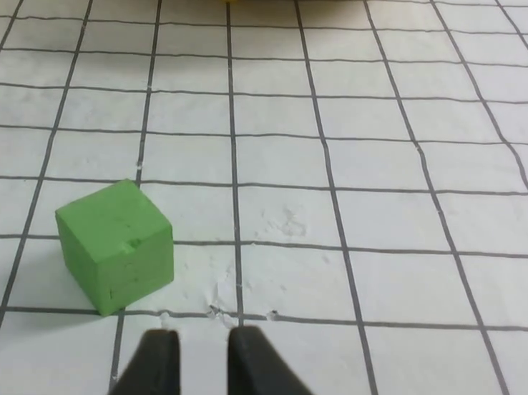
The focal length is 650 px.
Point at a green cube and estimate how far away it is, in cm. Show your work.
Location: (112, 224)
Opposite edges: (92, 193), (144, 295)
Span in the image = √((144 − 92)² + (295 − 193)²) = 114 px
True span ≈ 4.7 cm
Distance = focal length × true span ÷ span in the image = 650 × 4.7 ÷ 114 = 26.8 cm
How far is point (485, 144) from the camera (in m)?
0.350
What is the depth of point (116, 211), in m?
0.257
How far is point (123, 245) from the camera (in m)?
0.245
